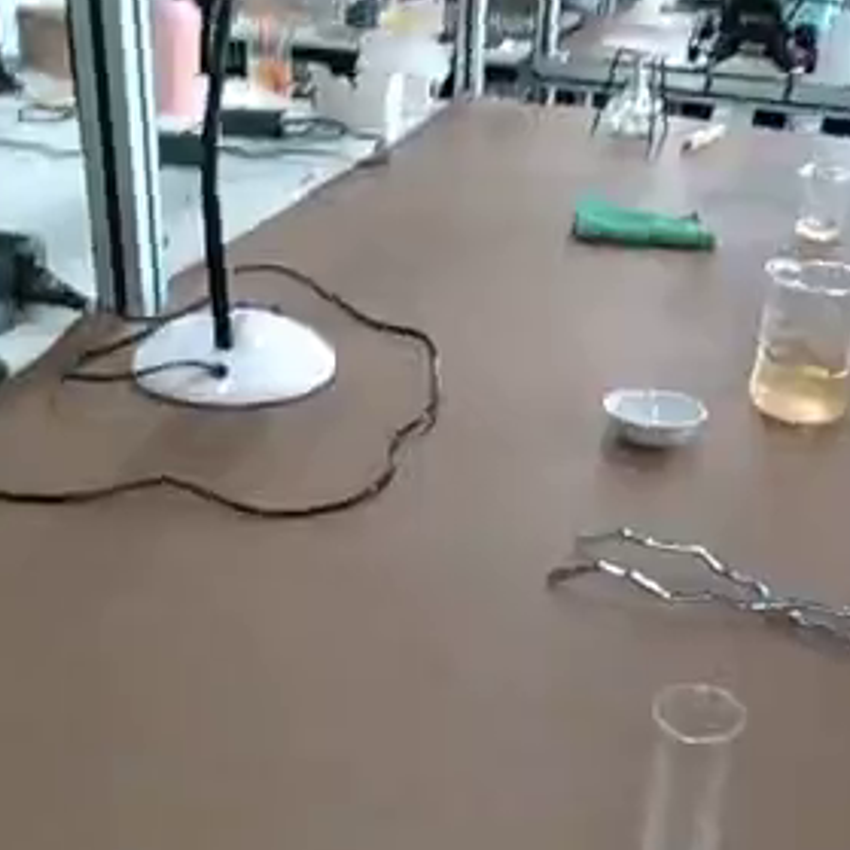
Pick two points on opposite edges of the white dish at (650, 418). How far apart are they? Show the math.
Actual span ≈ 6.2 cm
Edge pixels: (610, 418), (705, 418)
Apparent span = 705 - 610 = 95 px
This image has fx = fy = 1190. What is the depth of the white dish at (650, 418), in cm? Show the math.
Depth = focal length * actual span / apparent span = 1190 * 6.2 / 95 = 77.7 cm
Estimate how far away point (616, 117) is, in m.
1.788
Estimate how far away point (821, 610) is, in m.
0.604
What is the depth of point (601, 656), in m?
0.554
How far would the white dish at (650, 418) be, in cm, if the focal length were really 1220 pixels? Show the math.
Depth = focal length * actual span / apparent span = 1220 * 6.2 / 95 = 79.6 cm
